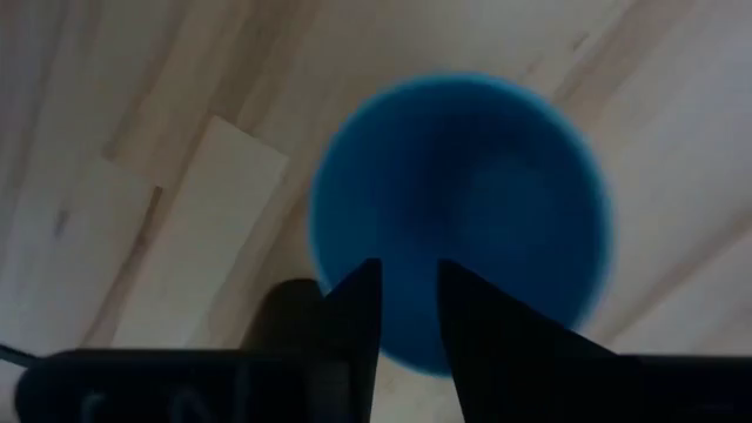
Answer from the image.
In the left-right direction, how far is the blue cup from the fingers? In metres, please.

Just about 0.027 m right.

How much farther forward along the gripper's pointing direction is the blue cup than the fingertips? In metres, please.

Looks like 0.076 m.

